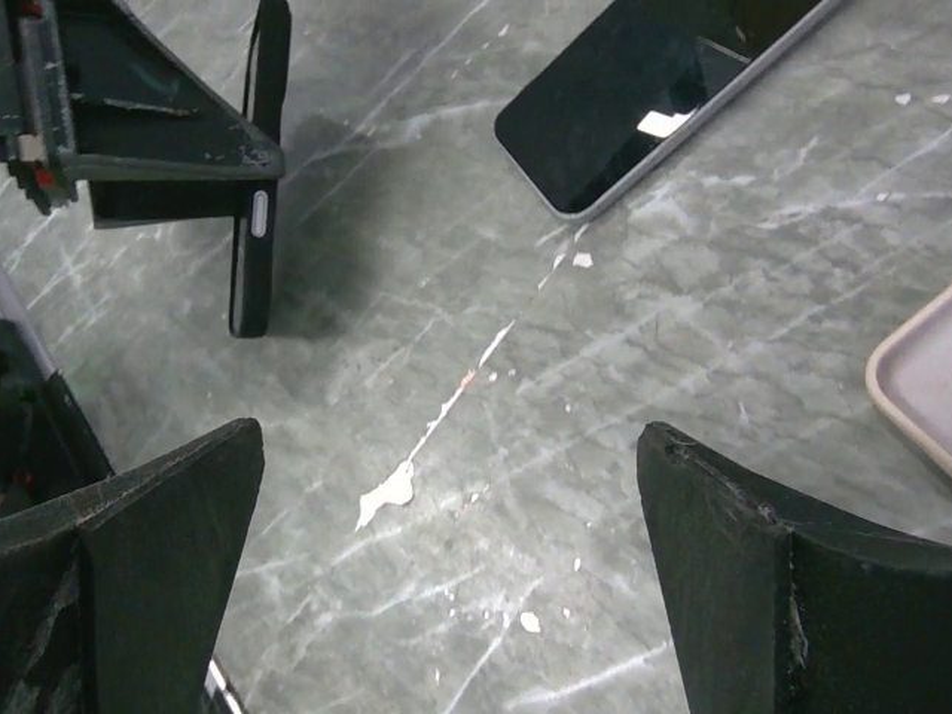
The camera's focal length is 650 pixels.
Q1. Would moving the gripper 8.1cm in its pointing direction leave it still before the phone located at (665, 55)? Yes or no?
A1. Yes.

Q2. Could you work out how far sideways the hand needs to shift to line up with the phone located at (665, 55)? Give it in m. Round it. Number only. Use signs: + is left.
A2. -0.08

